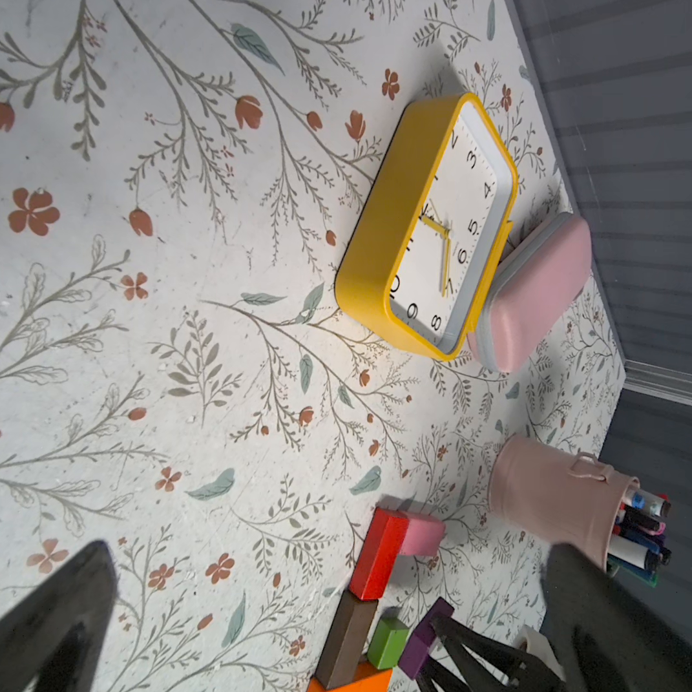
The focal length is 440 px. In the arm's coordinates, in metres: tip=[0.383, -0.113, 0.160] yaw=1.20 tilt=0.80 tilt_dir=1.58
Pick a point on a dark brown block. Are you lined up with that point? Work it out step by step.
Dark brown block: at (353, 619)
Going straight down, the gripper lands at: (117, 394)
Error right in the image ≈ 0.139 m
Error up in the image ≈ -0.194 m
Image right, in the arm's axes = (cos(yaw), sin(yaw)) = (cos(1.20), sin(1.20)) = (0.362, 0.932)
Image up, in the arm's axes = (-sin(yaw), cos(yaw)) = (-0.932, 0.362)
Move = error right × image right + error up × image up = 0.139 × (0.362, 0.932) + (-0.194) × (-0.932, 0.362) = (0.231, 0.059) m
Target = tip + move = (0.383, -0.113) + (0.231, 0.059) = (0.614, -0.054) m
Length of the move = √(0.231² + 0.059²) = 0.238 m
Lined up (within 0.02 m)? 0.238 ≥ 0.02, so no
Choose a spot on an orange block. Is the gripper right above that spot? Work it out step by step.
Orange block: at (365, 681)
Going straight down, the gripper lands at: (117, 394)
Error right in the image ≈ 0.153 m
Error up in the image ≈ -0.255 m
Image right, in the arm's axes = (cos(yaw), sin(yaw)) = (cos(1.20), sin(1.20)) = (0.362, 0.932)
Image up, in the arm's axes = (-sin(yaw), cos(yaw)) = (-0.932, 0.362)
Move = error right × image right + error up × image up = 0.153 × (0.362, 0.932) + (-0.255) × (-0.932, 0.362) = (0.293, 0.050) m
Target = tip + move = (0.383, -0.113) + (0.293, 0.050) = (0.676, -0.063) m
Length of the move = √(0.293² + 0.050²) = 0.297 m
Lined up (within 0.02 m)? 0.297 ≥ 0.02, so no
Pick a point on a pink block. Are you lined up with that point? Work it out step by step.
Pink block: at (426, 530)
Going straight down, the gripper lands at: (117, 394)
Error right in the image ≈ 0.220 m
Error up in the image ≈ -0.163 m
Image right, in the arm's axes = (cos(yaw), sin(yaw)) = (cos(1.20), sin(1.20)) = (0.362, 0.932)
Image up, in the arm's axes = (-sin(yaw), cos(yaw)) = (-0.932, 0.362)
Move = error right × image right + error up × image up = 0.220 × (0.362, 0.932) + (-0.163) × (-0.932, 0.362) = (0.232, 0.146) m
Target = tip + move = (0.383, -0.113) + (0.232, 0.146) = (0.615, 0.033) m
Length of the move = √(0.232² + 0.146²) = 0.274 m
Lined up (within 0.02 m)? 0.274 ≥ 0.02, so no
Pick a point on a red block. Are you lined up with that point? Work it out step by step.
Red block: at (387, 530)
Going straight down, the gripper lands at: (117, 394)
Error right in the image ≈ 0.172 m
Error up in the image ≈ -0.140 m
Image right, in the arm's axes = (cos(yaw), sin(yaw)) = (cos(1.20), sin(1.20)) = (0.362, 0.932)
Image up, in the arm's axes = (-sin(yaw), cos(yaw)) = (-0.932, 0.362)
Move = error right × image right + error up × image up = 0.172 × (0.362, 0.932) + (-0.140) × (-0.932, 0.362) = (0.193, 0.110) m
Target = tip + move = (0.383, -0.113) + (0.193, 0.110) = (0.576, -0.003) m
Length of the move = √(0.193² + 0.110²) = 0.222 m
Lined up (within 0.02 m)? 0.222 ≥ 0.02, so no
